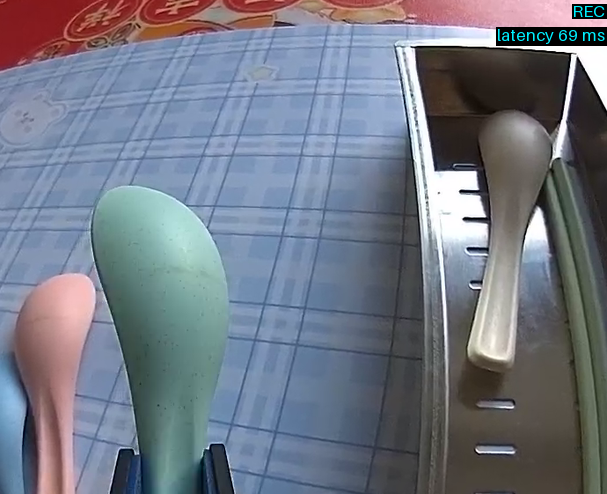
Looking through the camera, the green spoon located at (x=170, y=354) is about 0.11m away.
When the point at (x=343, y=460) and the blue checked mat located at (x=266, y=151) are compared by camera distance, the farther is the blue checked mat located at (x=266, y=151).
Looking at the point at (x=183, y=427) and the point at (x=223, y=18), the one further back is the point at (x=223, y=18).
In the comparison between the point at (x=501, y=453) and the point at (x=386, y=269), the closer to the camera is the point at (x=501, y=453).
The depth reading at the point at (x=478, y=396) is 0.18m.
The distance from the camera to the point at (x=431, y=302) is 0.16m.
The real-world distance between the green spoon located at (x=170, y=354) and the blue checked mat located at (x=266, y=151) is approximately 0.17m.
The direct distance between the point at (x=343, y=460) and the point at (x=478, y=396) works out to 0.05m.
